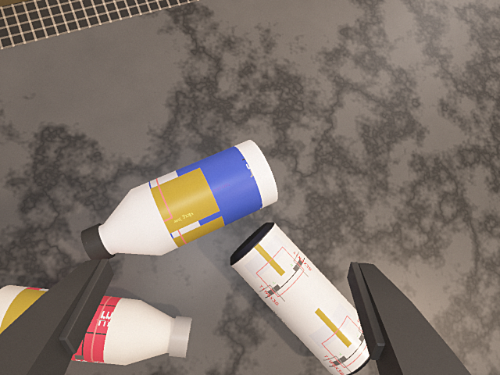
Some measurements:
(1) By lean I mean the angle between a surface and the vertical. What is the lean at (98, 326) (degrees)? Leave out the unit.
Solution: 73
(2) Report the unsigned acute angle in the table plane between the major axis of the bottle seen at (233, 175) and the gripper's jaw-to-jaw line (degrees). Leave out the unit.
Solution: 26
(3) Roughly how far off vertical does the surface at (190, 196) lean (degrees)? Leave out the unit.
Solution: 89
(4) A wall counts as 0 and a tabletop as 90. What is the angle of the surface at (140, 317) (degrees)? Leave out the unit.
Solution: 43
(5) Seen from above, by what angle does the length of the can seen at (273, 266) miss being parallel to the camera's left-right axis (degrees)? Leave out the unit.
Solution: 46
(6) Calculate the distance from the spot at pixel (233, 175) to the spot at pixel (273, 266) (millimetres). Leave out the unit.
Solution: 79
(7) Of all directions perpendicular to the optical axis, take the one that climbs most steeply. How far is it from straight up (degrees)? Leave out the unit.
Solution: 78
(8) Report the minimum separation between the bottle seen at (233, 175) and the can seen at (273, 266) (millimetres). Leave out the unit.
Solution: 13
